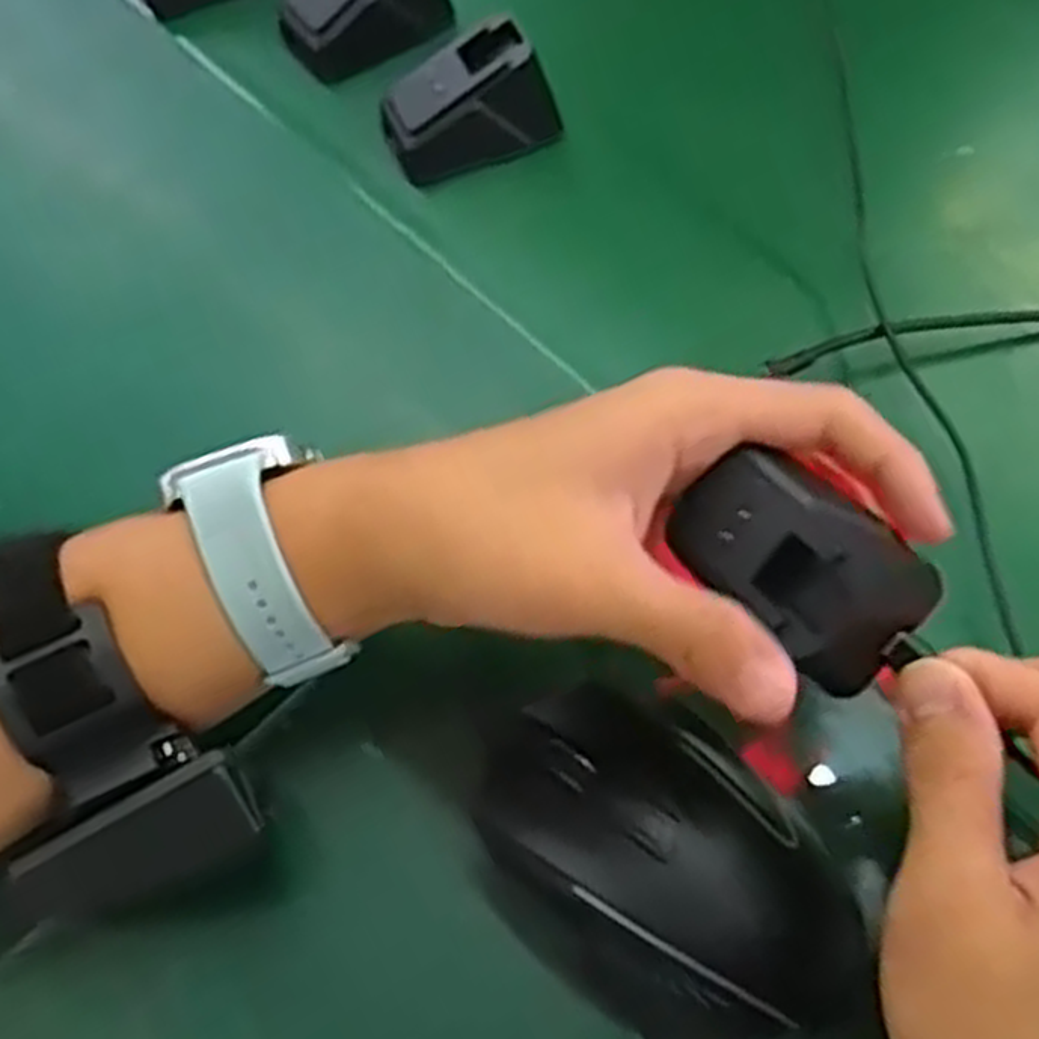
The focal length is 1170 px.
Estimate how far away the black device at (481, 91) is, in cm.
46.5
